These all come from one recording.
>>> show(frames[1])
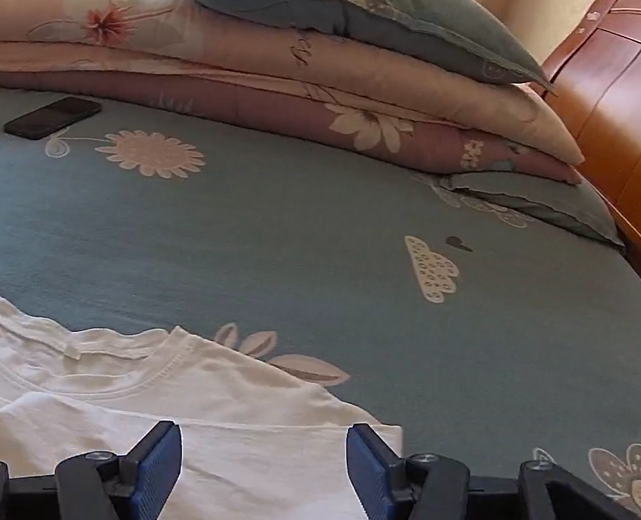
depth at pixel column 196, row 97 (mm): 826
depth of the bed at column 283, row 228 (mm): 605
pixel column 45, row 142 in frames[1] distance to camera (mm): 628
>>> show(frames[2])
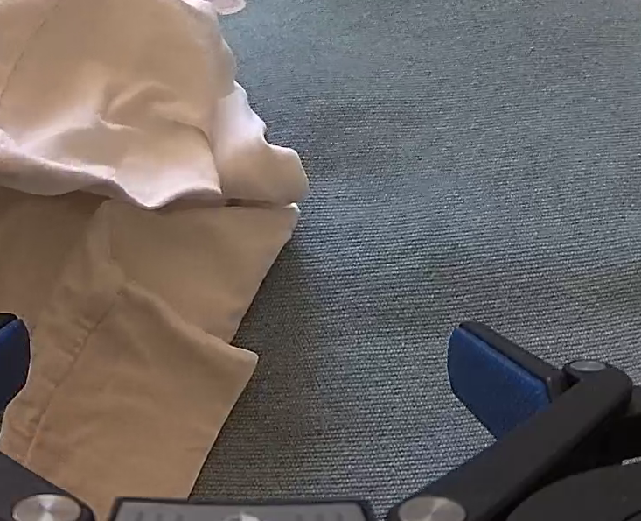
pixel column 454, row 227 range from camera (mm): 226
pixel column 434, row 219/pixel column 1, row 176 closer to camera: pixel column 1, row 176
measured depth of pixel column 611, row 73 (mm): 248
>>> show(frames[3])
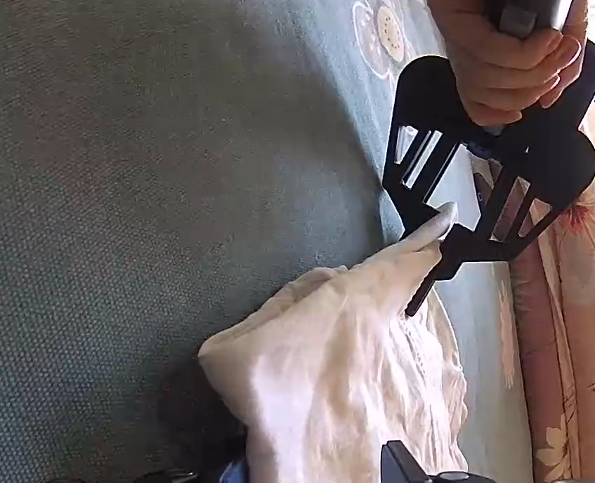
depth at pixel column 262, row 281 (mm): 181
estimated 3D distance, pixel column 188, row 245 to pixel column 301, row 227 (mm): 70
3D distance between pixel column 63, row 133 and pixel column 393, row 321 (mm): 184
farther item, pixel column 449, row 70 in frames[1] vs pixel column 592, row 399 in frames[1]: pixel column 449, row 70 in frames[1]
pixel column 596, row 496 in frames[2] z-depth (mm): 62
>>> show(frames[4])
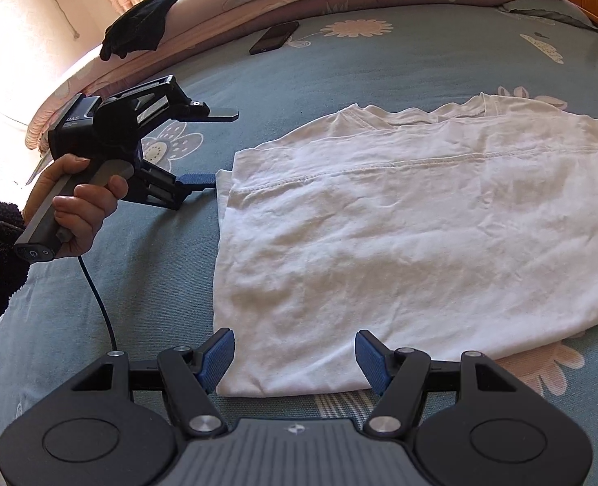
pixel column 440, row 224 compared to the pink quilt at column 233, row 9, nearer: pixel column 440, row 224
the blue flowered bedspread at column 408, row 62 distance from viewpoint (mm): 388
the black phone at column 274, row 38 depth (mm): 577
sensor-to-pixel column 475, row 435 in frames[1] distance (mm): 415
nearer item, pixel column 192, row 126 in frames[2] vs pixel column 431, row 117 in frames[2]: pixel column 192, row 126 in frames[2]
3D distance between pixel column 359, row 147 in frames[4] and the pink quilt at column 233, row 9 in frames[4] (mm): 649
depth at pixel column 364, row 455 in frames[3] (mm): 192
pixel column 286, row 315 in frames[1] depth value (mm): 471
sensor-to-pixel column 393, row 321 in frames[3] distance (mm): 254
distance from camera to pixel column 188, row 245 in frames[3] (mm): 151
